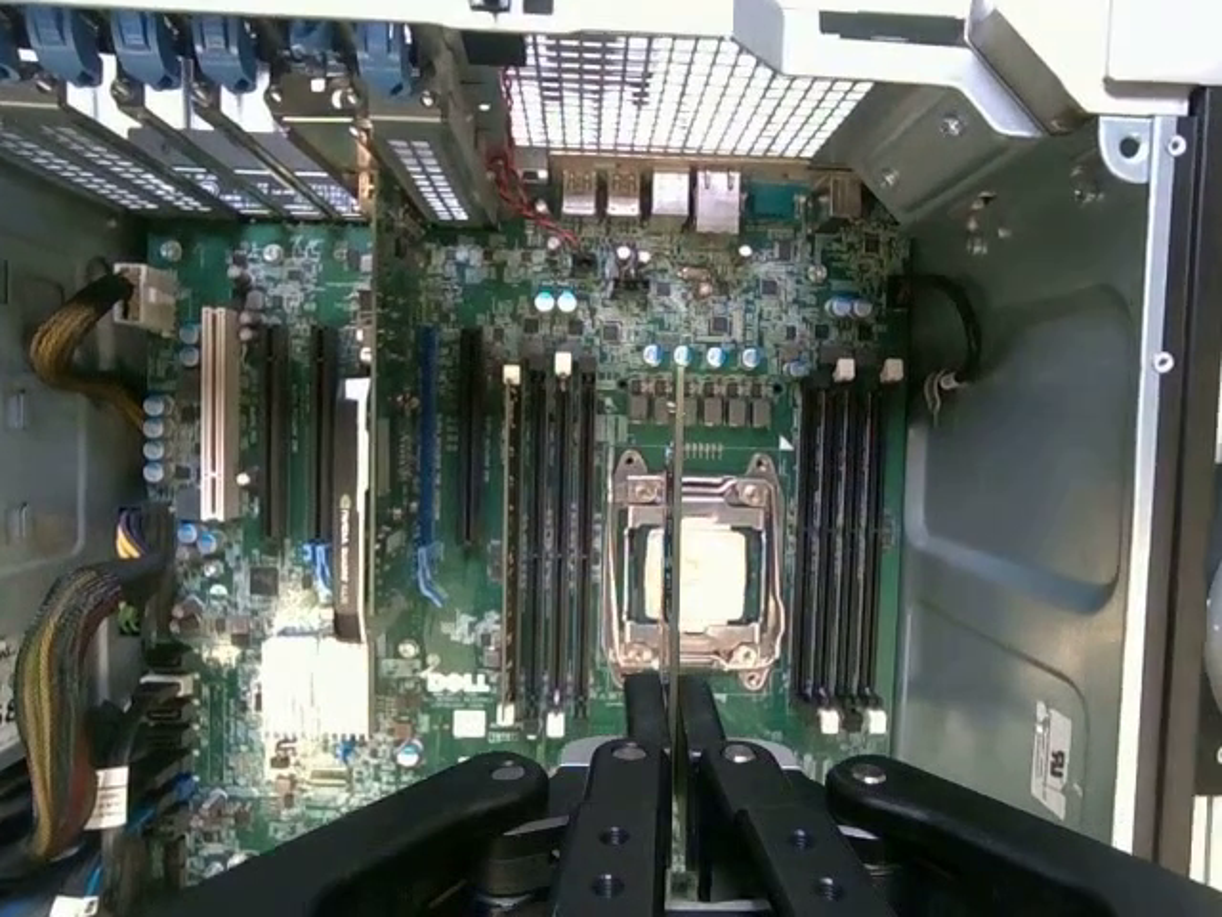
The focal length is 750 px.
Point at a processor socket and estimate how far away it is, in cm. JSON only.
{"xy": [732, 610], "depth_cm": 31.8}
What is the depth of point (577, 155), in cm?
27.9
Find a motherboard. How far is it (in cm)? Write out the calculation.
Location: (426, 444)
Opposite edges: (178, 532), (898, 532)
Apparent size = 898 - 178 = 720 px
Real size ≈ 30.4 cm
Depth = focal length * real size / apparent size = 750 * 30.4 / 720 = 31.7 cm
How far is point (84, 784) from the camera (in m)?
0.25
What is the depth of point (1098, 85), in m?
0.17
